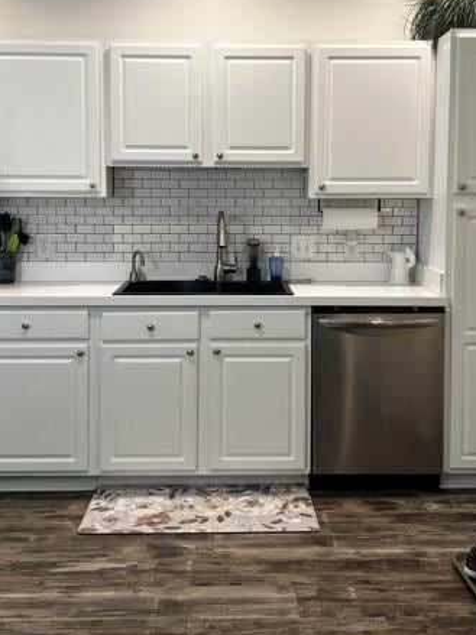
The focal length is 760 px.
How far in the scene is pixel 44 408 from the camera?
3.59 meters

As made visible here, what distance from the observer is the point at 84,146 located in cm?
364

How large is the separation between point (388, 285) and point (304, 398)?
788mm

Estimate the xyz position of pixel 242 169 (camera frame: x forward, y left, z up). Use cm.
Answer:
(397, -2, 78)

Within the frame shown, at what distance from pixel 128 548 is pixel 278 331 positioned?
3.68ft

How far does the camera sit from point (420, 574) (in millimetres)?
2906

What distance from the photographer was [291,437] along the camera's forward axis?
3621mm

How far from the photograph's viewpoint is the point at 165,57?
3.56 metres

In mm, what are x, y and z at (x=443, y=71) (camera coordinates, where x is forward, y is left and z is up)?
(3449, -960, 1146)

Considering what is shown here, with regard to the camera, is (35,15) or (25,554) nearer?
(25,554)

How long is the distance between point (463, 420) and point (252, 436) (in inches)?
38.8

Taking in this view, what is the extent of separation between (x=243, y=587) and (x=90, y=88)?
2.30m

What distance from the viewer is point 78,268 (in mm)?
4044

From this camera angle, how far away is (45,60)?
357 cm

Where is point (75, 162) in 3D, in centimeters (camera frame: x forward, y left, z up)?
(366, 79, 75)

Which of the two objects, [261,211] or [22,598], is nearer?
[22,598]

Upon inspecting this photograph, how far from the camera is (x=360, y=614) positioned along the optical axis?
2660 millimetres

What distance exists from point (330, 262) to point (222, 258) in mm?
594

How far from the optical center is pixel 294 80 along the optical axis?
3579 mm

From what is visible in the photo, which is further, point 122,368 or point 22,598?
point 122,368

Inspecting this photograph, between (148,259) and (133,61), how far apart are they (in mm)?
1033
